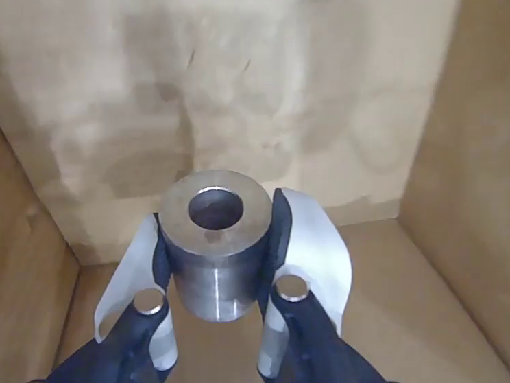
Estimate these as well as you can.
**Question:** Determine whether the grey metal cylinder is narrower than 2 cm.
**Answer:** No

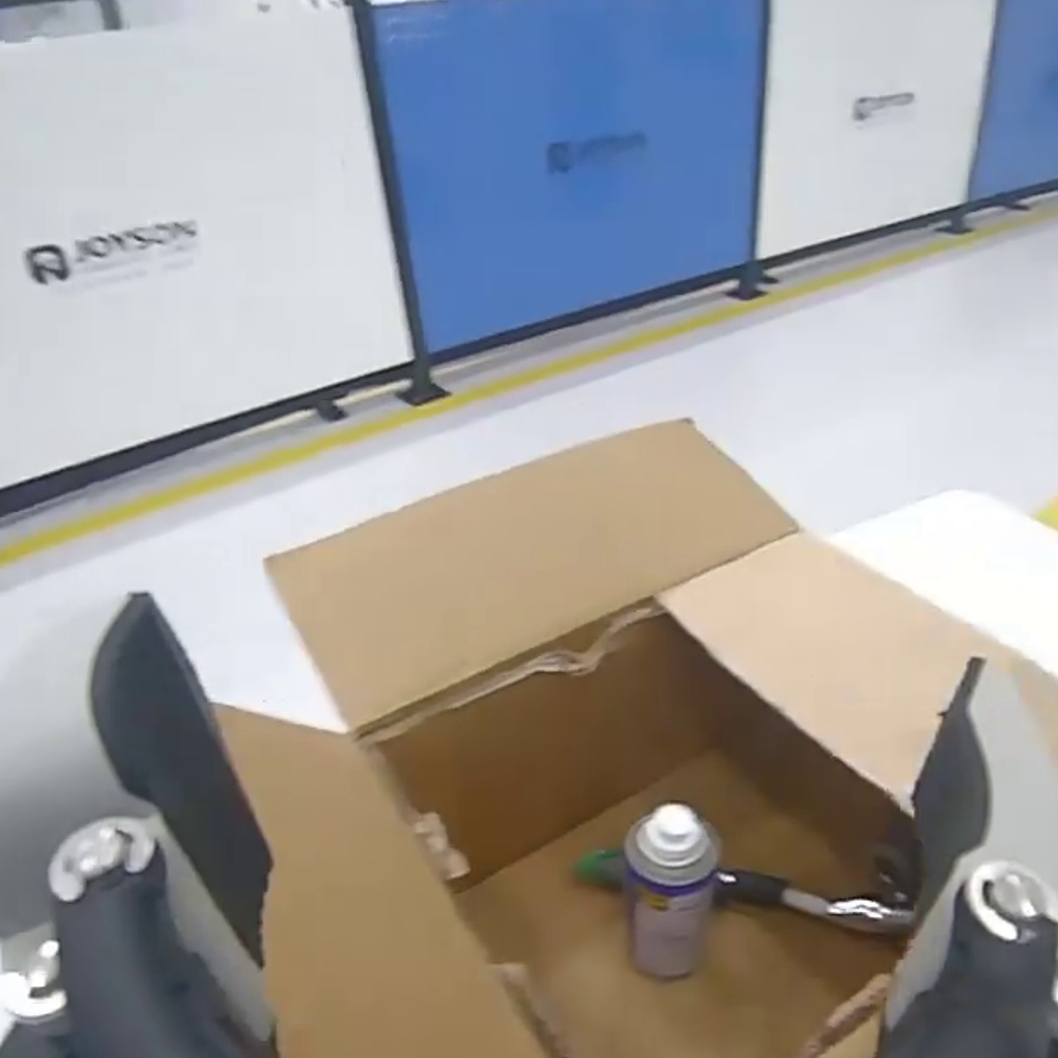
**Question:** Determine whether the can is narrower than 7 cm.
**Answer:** Yes

